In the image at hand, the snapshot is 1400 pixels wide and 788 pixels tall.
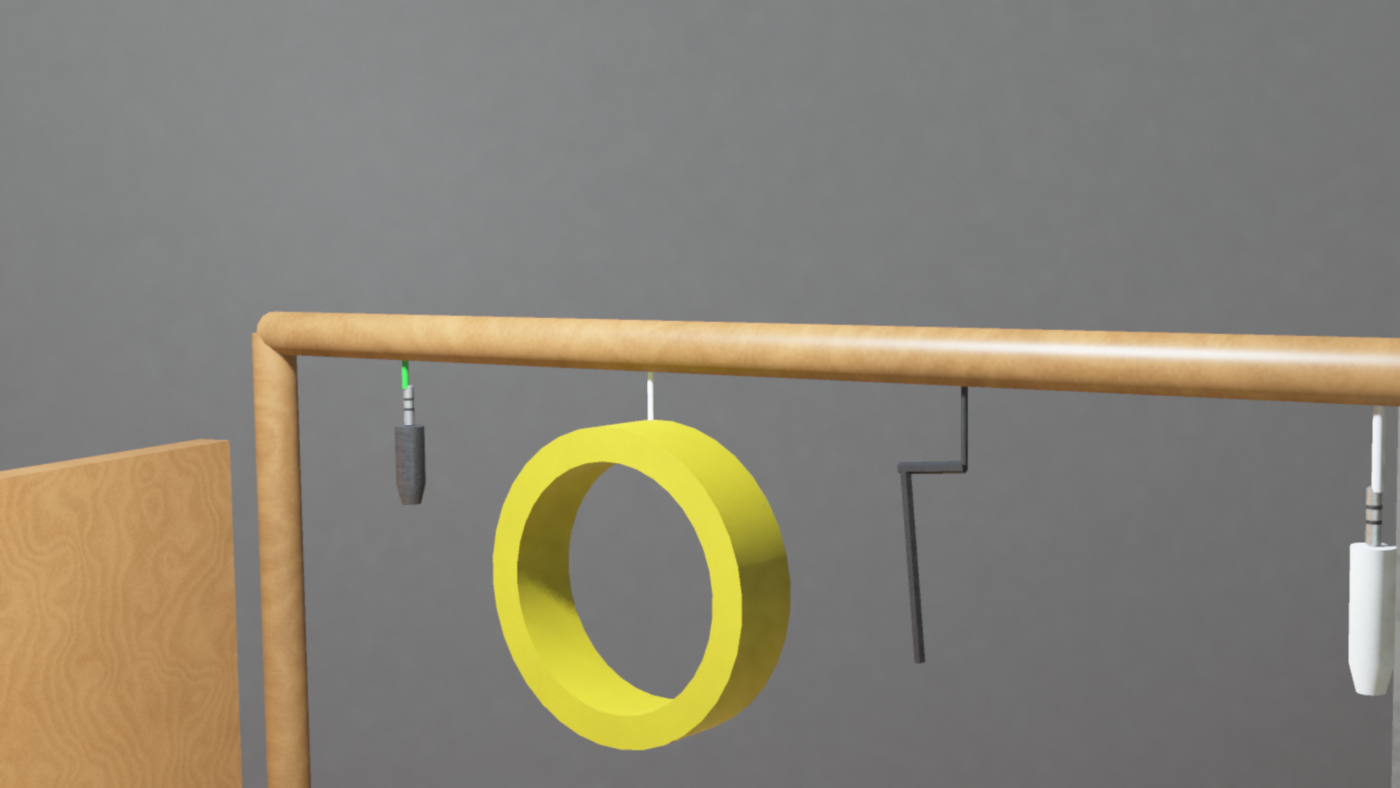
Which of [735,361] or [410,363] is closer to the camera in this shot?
[735,361]

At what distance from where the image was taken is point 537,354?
0.583 metres

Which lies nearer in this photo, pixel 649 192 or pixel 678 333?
pixel 678 333

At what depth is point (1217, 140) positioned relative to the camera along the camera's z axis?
12.208 ft

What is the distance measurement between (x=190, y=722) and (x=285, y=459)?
352 mm

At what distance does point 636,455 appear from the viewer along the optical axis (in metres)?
0.538

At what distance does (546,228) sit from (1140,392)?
3106mm

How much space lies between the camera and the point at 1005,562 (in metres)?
3.724

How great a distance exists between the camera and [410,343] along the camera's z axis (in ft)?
2.031

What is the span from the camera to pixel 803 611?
3.666m

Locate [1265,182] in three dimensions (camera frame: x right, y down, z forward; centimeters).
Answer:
(114.3, -42.8, 374.4)

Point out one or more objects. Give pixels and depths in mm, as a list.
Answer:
- plug (1372,604): 427 mm

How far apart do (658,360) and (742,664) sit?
0.308 feet

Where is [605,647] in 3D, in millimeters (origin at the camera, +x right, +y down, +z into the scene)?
(-184, 494, 3609)

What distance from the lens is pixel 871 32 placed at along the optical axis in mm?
3591

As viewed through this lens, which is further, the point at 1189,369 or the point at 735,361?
the point at 735,361

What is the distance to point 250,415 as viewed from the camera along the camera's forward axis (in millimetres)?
3465

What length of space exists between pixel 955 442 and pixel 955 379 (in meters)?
3.228
